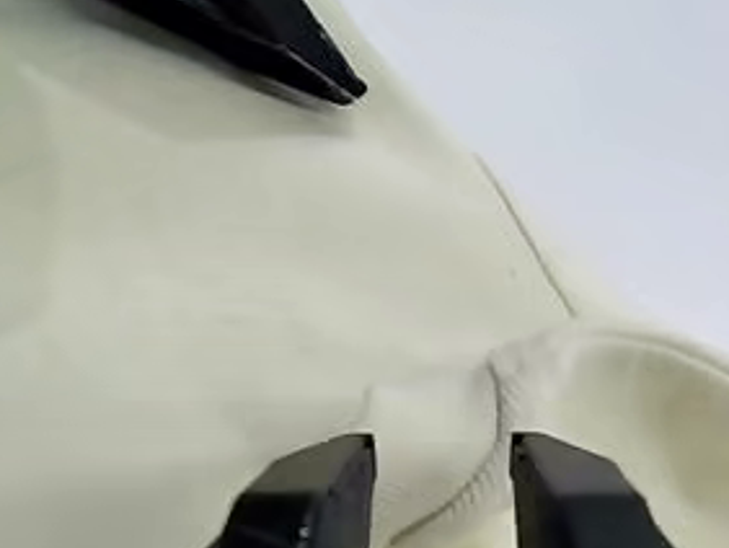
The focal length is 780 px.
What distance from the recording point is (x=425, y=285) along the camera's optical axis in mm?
154

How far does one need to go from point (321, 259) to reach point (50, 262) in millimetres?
45

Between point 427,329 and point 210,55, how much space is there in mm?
69

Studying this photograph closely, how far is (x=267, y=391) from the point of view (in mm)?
125

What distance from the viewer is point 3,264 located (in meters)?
0.127

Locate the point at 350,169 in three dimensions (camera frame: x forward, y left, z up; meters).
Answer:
(0.168, 0.003, 0.021)

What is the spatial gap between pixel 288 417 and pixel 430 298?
0.042 m

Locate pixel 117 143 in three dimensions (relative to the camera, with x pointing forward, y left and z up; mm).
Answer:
(147, 42, 22)

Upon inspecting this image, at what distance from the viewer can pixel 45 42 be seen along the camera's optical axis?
15.0 cm

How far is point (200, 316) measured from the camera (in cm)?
13.2

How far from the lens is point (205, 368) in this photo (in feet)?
0.412

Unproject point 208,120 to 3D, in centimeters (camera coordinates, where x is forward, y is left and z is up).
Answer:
(15.7, 2.9, 2.8)

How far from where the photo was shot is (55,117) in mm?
145

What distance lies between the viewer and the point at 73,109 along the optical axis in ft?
0.484

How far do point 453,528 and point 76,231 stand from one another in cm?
7.7

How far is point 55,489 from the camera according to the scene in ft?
0.359
